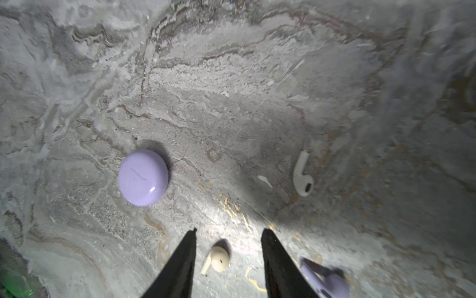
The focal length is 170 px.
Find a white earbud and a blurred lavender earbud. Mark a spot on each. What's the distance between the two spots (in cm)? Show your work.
White earbud: pixel (300, 182), depth ≈ 12.6 cm
Blurred lavender earbud: pixel (327, 281), depth ≈ 12.2 cm
Gap across the image ≈ 7.0 cm
Depth gap = 12.6 - 12.2 = 0.4 cm
Distance = sqrt(gap across the image^2 + depth gap^2) = sqrt(7.0^2 + 0.4^2) = 7.0 cm
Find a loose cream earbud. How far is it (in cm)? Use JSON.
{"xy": [219, 259], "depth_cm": 13.7}
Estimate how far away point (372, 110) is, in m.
0.123
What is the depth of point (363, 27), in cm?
12.7
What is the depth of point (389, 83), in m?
0.121
